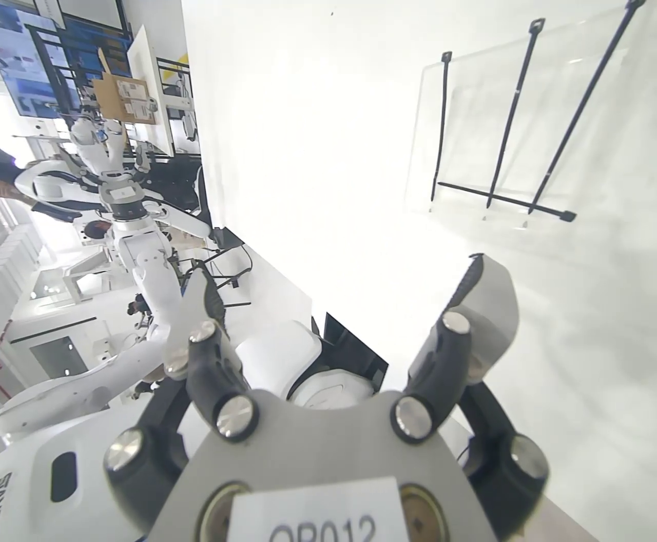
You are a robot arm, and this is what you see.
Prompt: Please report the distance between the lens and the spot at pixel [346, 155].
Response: approximately 268 millimeters

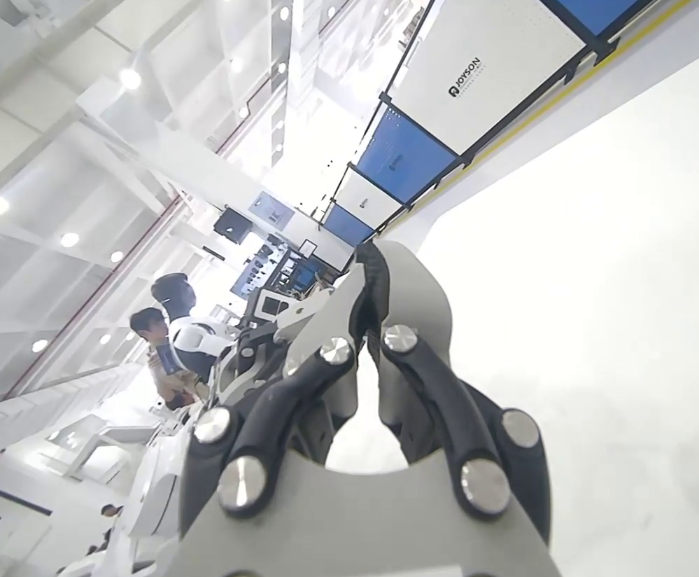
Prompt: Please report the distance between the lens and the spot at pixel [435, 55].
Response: approximately 2235 millimeters

